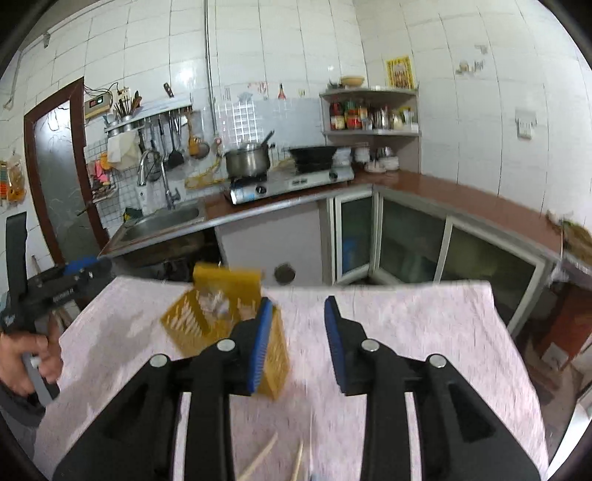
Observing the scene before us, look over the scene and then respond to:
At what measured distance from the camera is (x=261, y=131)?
142.3 cm

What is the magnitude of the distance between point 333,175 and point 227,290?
106.5 cm

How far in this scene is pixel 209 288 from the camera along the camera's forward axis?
290 mm

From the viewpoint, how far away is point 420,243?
3.648ft

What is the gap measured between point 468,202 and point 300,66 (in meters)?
1.47

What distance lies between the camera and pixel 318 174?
118.2 centimetres

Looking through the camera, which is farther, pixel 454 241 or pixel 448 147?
pixel 448 147

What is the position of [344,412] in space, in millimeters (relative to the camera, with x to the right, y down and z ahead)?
(65, 227, 238)

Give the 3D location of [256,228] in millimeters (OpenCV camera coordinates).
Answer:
(-199, -74, 1115)

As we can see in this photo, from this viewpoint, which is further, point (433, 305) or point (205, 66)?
point (205, 66)

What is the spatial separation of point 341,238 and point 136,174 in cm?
136.8

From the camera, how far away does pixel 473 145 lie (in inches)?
40.00

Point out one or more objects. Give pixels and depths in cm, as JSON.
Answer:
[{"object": "basket", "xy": [218, 315], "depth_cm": 29.2}]

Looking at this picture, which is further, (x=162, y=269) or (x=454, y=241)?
(x=162, y=269)

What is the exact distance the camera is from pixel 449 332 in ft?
1.04

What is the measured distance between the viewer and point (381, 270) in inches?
57.40

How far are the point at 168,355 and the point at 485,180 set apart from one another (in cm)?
169.5

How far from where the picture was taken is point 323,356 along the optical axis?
331 mm
